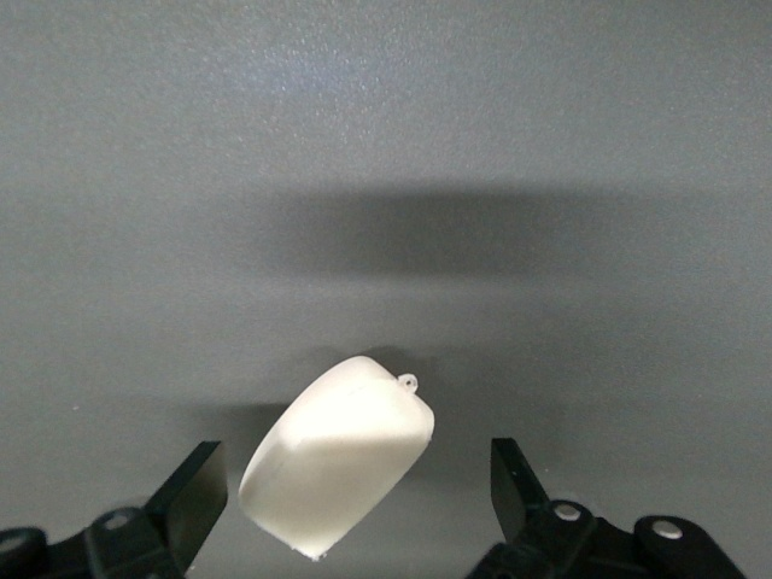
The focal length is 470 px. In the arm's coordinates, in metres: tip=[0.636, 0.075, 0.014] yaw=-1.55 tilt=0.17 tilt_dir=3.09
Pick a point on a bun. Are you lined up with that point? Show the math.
Bun: at (344, 452)
Where the gripper would land: (360, 471)
Gap right in the picture ≈ -0.003 m
Gap up in the picture ≈ 0.020 m
Picture right, in the arm's axes = (cos(yaw), sin(yaw)) = (cos(-1.55), sin(-1.55)) = (0.021, -1.000)
Picture up, in the arm's axes = (-sin(yaw), cos(yaw)) = (1.000, 0.021)
Move = gap right × picture right + gap up × picture up = -0.003 × (0.021, -1.000) + 0.020 × (1.000, 0.021) = (0.020, 0.003) m
Goal = tip + move = (0.636, 0.075) + (0.020, 0.003) = (0.656, 0.078) m
Length of the move = √(0.020² + 0.003²) = 0.02022 m
Lined up (within 0.02 m)? 0.02022 ≥ 0.02, so no
